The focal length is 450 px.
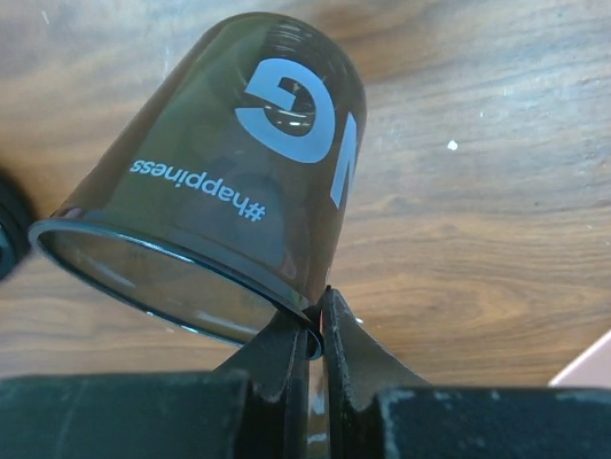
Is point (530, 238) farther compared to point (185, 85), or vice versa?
point (530, 238)

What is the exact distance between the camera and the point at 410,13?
0.21 m

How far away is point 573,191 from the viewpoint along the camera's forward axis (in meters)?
0.24

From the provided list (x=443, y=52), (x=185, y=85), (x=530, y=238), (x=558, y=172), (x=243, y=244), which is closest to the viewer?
(x=243, y=244)

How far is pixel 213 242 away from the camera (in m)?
0.10

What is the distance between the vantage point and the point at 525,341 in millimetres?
301

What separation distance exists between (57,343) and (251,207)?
1.205ft

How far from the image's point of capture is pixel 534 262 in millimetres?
266

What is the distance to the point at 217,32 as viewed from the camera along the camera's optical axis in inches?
5.80

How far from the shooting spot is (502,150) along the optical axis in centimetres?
23.3

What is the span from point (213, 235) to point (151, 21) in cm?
17.7

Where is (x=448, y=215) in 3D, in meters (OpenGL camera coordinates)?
(0.083, 0.008, -0.259)

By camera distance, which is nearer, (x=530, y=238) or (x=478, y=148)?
(x=478, y=148)

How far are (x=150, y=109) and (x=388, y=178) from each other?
157mm

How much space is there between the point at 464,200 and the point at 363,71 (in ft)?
0.30

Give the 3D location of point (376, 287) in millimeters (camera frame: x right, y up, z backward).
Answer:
(47, -39, -298)

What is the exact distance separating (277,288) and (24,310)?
1.180 ft

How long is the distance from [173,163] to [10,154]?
0.24 m

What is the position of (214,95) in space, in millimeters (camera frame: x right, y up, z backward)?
(-24, 36, -124)

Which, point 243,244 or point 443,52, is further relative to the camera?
point 443,52

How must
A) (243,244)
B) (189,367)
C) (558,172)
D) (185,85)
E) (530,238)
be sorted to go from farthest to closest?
(189,367) → (530,238) → (558,172) → (185,85) → (243,244)

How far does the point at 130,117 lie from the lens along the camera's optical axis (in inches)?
10.38

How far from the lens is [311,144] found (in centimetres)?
12.8
